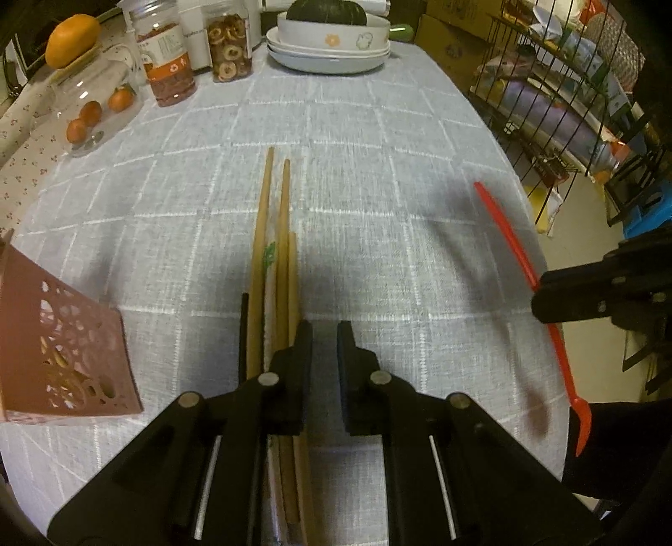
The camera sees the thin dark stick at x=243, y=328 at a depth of 5 in.
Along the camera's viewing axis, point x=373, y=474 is 4 in out.
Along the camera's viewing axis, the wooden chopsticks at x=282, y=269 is 6 in out.
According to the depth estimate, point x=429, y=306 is 6 in from the camera.
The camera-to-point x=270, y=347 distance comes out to 5 in.
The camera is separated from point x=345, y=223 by 7 in.
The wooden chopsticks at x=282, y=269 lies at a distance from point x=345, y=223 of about 2 in.
